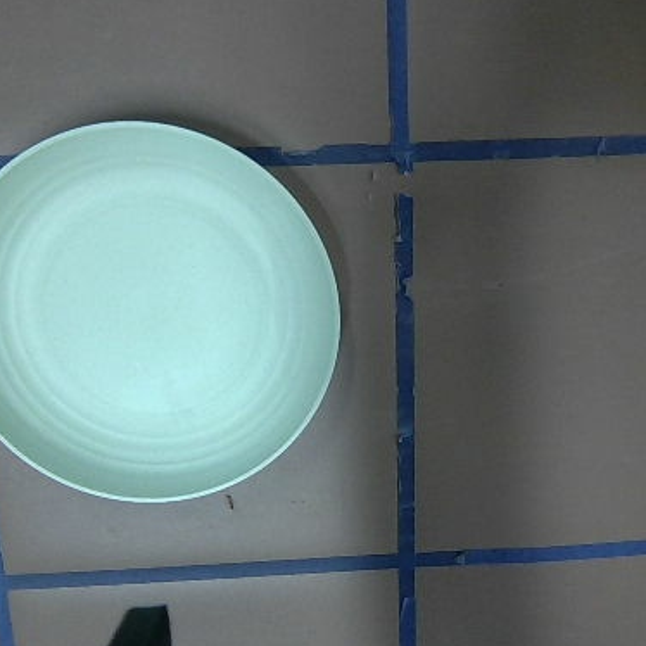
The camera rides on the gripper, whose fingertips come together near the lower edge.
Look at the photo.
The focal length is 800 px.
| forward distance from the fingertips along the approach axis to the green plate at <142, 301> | 27.3cm |
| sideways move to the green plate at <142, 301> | left: 12.4cm |
